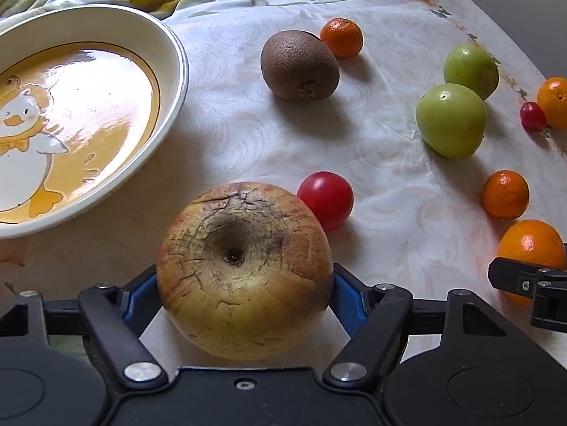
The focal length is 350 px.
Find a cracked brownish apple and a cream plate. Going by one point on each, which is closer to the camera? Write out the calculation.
Cracked brownish apple: at (244, 260), depth ≈ 11.4 cm
Cream plate: at (52, 114), depth ≈ 20.3 cm
Comparison: 11.4 < 20.3
Closer: cracked brownish apple
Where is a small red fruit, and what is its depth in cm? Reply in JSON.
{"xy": [532, 114], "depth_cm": 24.7}
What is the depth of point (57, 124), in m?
0.20
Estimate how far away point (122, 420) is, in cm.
4.8
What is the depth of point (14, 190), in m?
0.17
